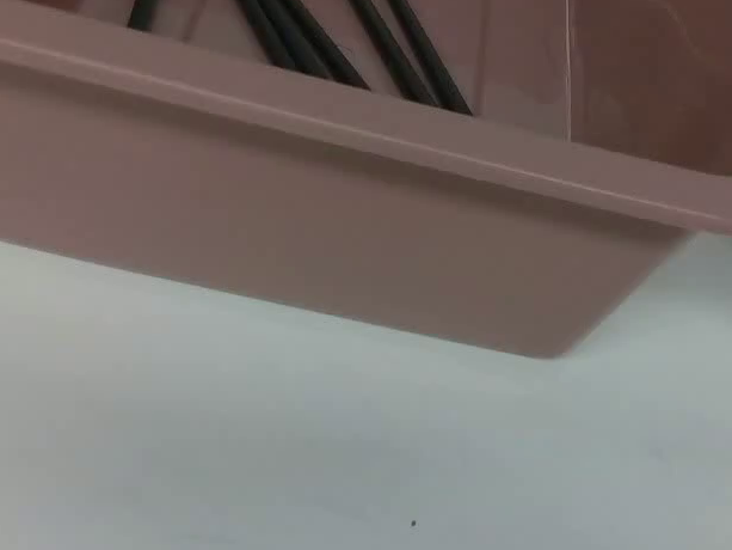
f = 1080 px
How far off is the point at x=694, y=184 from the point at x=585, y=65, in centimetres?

17.7 cm

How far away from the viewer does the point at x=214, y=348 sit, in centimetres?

26.6 cm

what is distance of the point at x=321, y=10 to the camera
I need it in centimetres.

37.6 cm

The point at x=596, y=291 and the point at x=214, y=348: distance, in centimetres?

9.3 cm

